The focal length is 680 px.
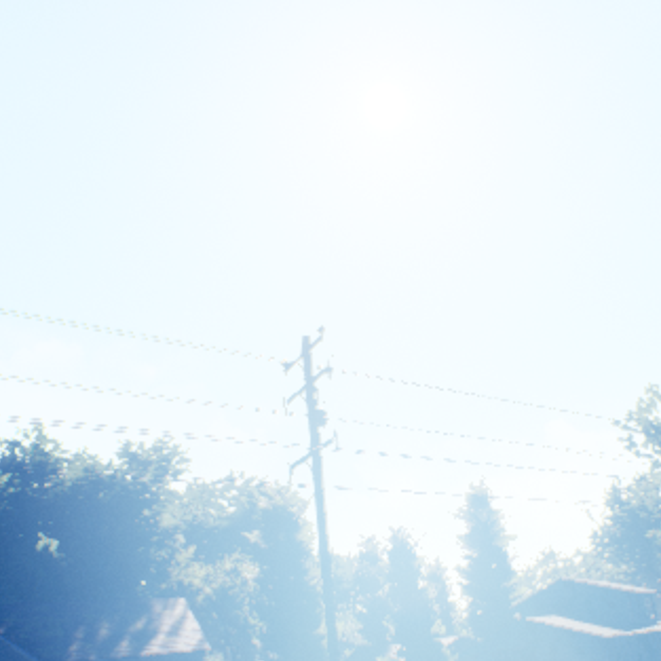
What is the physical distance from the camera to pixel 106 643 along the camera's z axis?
43.3 meters

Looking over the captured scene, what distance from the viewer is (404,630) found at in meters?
53.3

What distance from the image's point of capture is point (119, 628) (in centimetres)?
4520

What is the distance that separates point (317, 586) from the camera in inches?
1602

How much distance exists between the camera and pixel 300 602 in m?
39.0

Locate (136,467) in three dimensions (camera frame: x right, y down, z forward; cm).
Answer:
(-1754, 1318, 6298)

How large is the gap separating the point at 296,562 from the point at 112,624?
15197 mm

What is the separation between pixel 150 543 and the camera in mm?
57500

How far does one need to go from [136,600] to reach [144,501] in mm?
11931

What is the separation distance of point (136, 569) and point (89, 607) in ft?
33.1

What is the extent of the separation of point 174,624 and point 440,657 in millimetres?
21994

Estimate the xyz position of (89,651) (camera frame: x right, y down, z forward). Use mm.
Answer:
(-15311, 20746, 42055)

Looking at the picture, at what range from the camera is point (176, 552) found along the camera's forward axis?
52.7 m

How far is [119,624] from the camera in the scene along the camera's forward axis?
150 ft

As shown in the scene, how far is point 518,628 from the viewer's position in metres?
49.8

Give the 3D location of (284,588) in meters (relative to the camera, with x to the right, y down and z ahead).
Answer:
(-2.73, 15.44, 38.42)

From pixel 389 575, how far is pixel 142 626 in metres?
20.2
